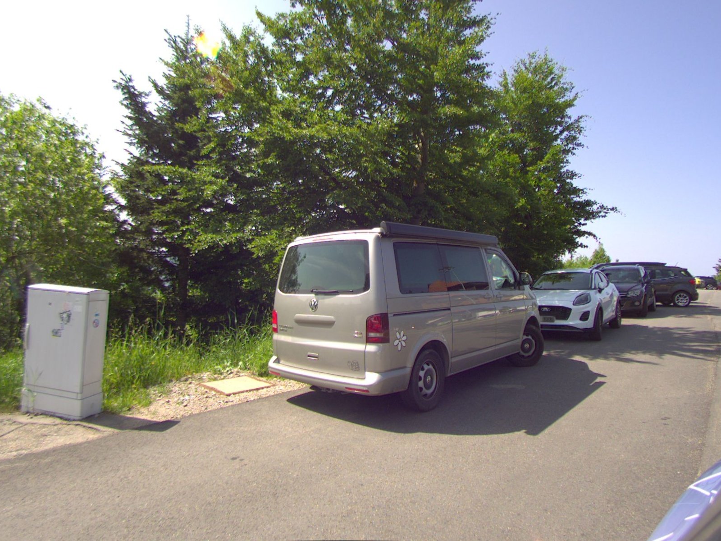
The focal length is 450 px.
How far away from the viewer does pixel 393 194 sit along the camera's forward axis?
9.86 m

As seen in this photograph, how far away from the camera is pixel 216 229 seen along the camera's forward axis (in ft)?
30.6

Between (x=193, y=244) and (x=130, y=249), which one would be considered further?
(x=130, y=249)

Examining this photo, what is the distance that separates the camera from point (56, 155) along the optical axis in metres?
9.15

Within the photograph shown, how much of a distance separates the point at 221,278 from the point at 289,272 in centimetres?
702

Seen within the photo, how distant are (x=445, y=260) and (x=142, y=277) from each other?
9425 mm

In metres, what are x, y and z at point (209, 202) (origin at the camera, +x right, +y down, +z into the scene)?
(-3.81, -1.65, 11.12)

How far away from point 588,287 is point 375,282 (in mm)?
7515

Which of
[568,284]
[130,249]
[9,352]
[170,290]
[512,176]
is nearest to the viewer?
[9,352]

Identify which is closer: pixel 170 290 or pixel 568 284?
pixel 568 284

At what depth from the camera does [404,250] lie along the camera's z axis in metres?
4.89

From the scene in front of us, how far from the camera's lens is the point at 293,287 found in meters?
5.17

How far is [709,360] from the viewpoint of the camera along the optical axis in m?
7.32

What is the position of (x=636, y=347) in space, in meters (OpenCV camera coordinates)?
(5.25, 1.40, 8.73)

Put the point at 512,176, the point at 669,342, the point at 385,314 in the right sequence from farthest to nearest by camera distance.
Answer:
the point at 512,176, the point at 669,342, the point at 385,314

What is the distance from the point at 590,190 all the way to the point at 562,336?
8.80 meters

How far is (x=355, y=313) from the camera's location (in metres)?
4.56

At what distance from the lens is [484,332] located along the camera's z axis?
5.81m

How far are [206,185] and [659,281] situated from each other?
18000 millimetres

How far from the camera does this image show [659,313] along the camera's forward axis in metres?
15.2

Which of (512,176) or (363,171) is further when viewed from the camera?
(512,176)

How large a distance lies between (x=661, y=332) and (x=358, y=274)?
30.3 feet

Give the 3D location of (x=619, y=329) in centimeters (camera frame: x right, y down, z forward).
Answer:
(634, 139, 1121)
